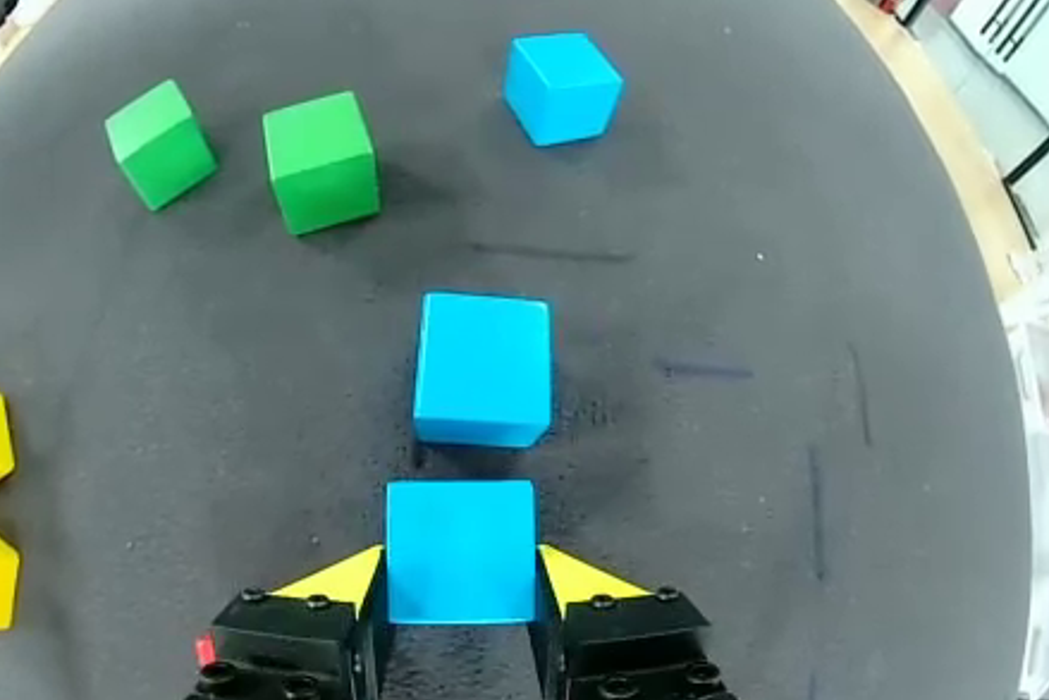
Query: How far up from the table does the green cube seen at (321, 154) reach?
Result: Its top is 1.0 inches up.
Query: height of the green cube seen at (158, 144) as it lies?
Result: It's 1.1 inches tall.
